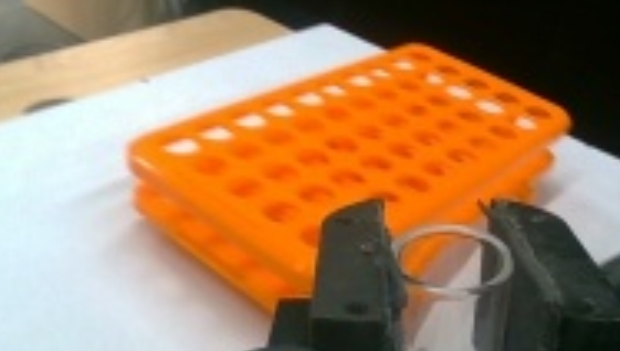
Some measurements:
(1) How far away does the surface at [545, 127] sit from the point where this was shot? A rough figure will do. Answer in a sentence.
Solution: It's roughly 0.42 m from the lens.
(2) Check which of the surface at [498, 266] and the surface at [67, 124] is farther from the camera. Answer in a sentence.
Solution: The surface at [67, 124] is the farther one.
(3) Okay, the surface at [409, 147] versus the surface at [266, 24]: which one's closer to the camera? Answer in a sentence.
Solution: The surface at [409, 147] is closest.
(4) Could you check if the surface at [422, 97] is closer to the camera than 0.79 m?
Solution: Yes.
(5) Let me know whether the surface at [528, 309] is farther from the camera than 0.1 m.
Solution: No.
